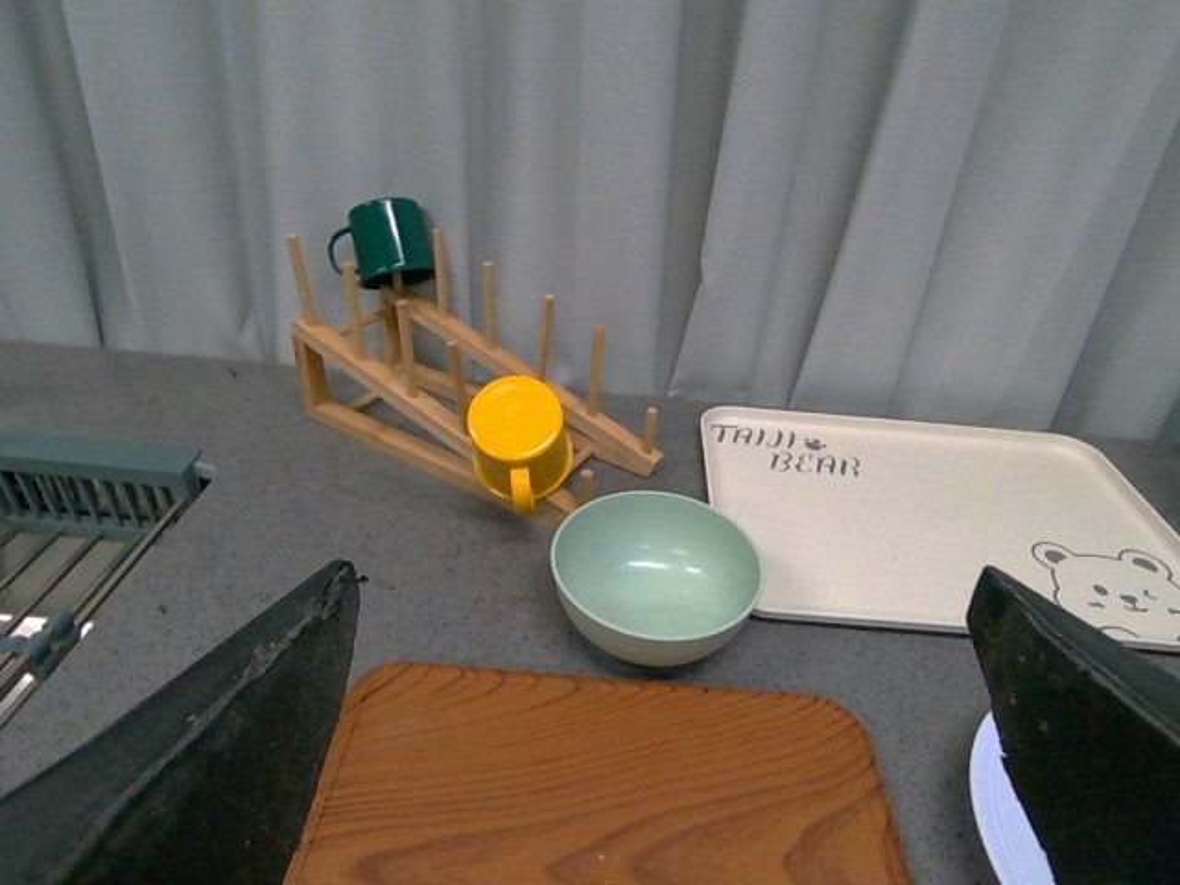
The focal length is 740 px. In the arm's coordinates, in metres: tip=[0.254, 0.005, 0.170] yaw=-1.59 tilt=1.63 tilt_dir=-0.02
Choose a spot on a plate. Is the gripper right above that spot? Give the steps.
Plate: at (981, 812)
Spot straight below the gripper: below the picture
Error right in the picture: about 0.194 m
Error up in the picture: about 0.163 m
Picture right, in the arm's axes = (cos(yaw), sin(yaw)) = (cos(-1.59), sin(-1.59)) = (-0.019, -1.000)
Picture up, in the arm's axes = (-sin(yaw), cos(yaw)) = (1.000, -0.019)
Move = error right * picture right + error up * picture up = 0.194 * (-0.019, -1.000) + 0.163 * (1.000, -0.019) = (0.159, -0.197) m
Goal = tip + move = (0.254, 0.005) + (0.159, -0.197) = (0.413, -0.192) m
Distance to move = sqrt(0.159^2 + (-0.197)^2) = 0.253 m
Lined up (within 0.02 m)? 0.253 >= 0.02, so no
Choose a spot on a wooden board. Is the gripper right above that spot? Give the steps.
Wooden board: at (590, 777)
Spot straight below the gripper: below the picture
Error right in the picture: about -0.001 m
Error up in the picture: about 0.187 m
Picture right, in the arm's axes = (cos(yaw), sin(yaw)) = (cos(-1.59), sin(-1.59)) = (-0.019, -1.000)
Picture up, in the arm's axes = (-sin(yaw), cos(yaw)) = (1.000, -0.019)
Move = error right * picture right + error up * picture up = -0.001 * (-0.019, -1.000) + 0.187 * (1.000, -0.019) = (0.187, -0.003) m
Goal = tip + move = (0.254, 0.005) + (0.187, -0.003) = (0.441, 0.002) m
Distance to move = sqrt(0.187^2 + (-0.003)^2) = 0.187 m
Lined up (within 0.02 m)? 0.187 >= 0.02, so no
